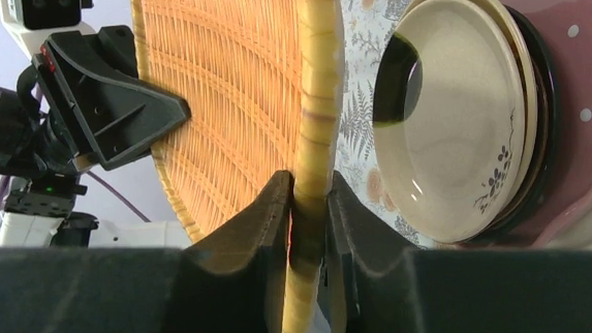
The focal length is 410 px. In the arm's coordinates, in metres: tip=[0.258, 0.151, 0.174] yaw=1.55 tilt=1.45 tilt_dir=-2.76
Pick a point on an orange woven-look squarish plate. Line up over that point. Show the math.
Orange woven-look squarish plate: pixel (235, 2)
Going straight down, the gripper lands at: (588, 190)
Gap right in the image ≈ -0.019 m
Gap up in the image ≈ 0.079 m
Image right, in the arm's axes = (cos(yaw), sin(yaw)) = (cos(1.55), sin(1.55)) = (0.021, 1.000)
Image up, in the arm's axes = (-sin(yaw), cos(yaw)) = (-1.000, 0.021)
Move = gap right × image right + gap up × image up = -0.019 × (0.021, 1.000) + 0.079 × (-1.000, 0.021) = (-0.079, -0.017) m
Target = tip + move = (0.258, 0.151) + (-0.079, -0.017) = (0.179, 0.134) m
Length of the move = √((-0.079)² + (-0.017)²) = 0.081 m
Already lined up (within 0.02 m)? 0.081 ≥ 0.02, so no
